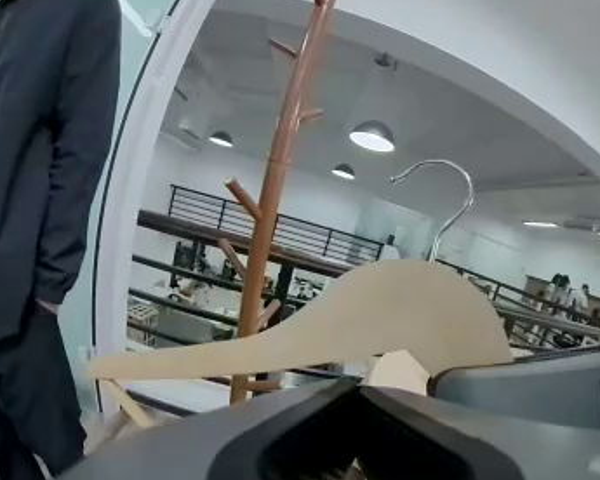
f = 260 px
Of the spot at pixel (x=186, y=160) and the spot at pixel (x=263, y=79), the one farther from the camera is the spot at pixel (x=186, y=160).
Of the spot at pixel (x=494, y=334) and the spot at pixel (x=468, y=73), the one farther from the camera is the spot at pixel (x=468, y=73).
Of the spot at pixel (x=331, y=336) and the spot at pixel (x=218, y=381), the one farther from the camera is the spot at pixel (x=218, y=381).
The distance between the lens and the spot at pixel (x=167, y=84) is 102 cm.
